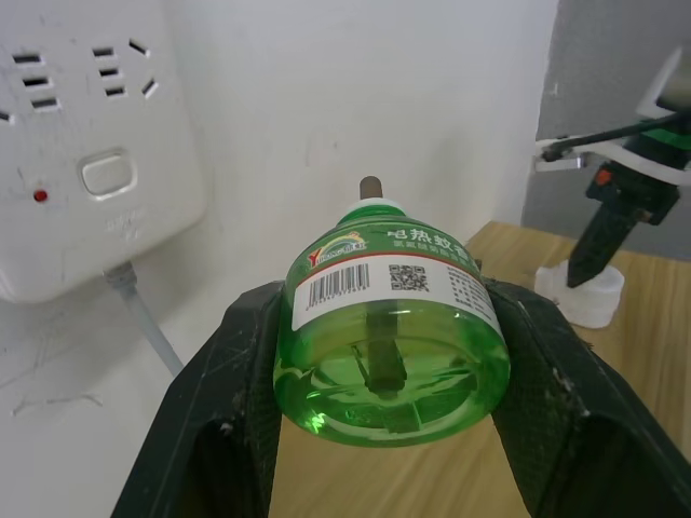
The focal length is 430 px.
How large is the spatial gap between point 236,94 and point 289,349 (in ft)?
0.603

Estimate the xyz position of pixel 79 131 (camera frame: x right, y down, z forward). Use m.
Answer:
(-0.085, -0.040, 0.133)

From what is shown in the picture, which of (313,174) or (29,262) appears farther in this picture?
(313,174)

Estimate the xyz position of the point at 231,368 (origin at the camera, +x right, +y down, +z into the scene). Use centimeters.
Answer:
(-1.8, 1.7, 6.5)

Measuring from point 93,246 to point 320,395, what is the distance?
0.365 ft

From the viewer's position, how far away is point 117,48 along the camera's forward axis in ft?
0.450

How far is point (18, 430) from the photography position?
178 millimetres

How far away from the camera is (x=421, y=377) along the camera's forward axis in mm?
73

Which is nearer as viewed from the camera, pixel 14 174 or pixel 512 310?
pixel 512 310

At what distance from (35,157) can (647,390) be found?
411 mm

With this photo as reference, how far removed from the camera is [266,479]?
68 mm

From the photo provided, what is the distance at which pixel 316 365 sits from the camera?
0.071 meters

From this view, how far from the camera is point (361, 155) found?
32.9 centimetres

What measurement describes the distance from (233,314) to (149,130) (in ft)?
0.357

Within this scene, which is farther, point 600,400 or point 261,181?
point 261,181

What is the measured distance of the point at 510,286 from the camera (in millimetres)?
84

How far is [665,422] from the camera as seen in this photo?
30.0 centimetres

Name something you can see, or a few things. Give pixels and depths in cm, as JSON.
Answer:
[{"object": "bottle", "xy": [395, 346], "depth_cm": 6.9}]
